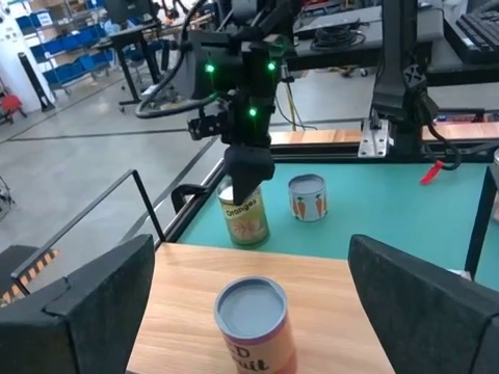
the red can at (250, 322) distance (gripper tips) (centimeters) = 20.5
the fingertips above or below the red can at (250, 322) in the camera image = above
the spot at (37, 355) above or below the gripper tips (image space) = below
